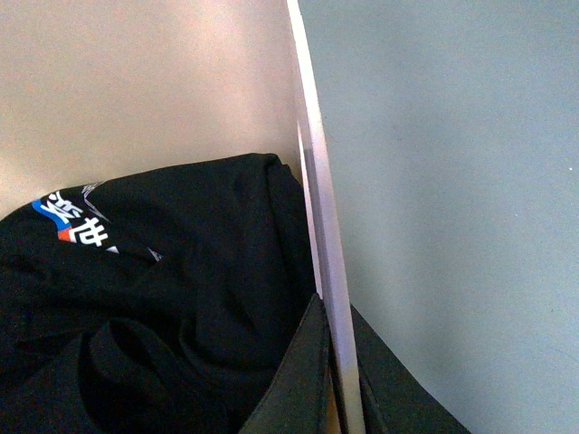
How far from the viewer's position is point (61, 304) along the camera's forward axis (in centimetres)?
26.1

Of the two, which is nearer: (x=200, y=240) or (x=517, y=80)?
(x=200, y=240)

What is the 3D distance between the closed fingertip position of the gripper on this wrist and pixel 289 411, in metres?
0.04

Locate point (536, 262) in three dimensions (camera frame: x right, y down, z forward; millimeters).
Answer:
(240, 40, 348)

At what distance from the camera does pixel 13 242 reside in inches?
10.99

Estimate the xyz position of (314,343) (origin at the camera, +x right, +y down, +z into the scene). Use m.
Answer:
(0.005, 0.026, 0.077)

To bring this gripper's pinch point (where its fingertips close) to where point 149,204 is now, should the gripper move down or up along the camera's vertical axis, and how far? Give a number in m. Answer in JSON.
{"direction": "up", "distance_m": 0.035}

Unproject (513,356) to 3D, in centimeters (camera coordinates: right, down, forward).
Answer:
(20.2, 12.3, 32.3)

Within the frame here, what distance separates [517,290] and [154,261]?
0.33 meters

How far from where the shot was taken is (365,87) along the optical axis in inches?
16.62

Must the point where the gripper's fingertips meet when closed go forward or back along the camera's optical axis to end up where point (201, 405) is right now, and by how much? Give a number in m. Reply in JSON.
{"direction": "forward", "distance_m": 0.114}

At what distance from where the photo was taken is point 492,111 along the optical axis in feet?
1.31

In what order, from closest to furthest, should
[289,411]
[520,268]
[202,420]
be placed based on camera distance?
1. [289,411]
2. [202,420]
3. [520,268]

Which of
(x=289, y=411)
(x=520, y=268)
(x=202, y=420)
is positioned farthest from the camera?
(x=520, y=268)

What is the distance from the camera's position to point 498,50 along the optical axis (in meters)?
0.42

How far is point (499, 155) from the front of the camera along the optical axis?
0.38 m

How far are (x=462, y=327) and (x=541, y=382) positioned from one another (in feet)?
0.25

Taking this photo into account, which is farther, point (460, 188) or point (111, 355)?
point (460, 188)

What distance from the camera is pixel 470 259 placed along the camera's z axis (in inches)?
14.01

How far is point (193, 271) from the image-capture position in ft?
0.81

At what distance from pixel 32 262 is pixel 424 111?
0.41m

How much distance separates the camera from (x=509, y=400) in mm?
311

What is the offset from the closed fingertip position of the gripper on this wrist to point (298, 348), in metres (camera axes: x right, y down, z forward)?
(-0.006, 0.004, -0.025)

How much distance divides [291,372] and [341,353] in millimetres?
11

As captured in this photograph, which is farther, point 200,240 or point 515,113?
point 515,113

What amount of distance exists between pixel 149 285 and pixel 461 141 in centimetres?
34.6
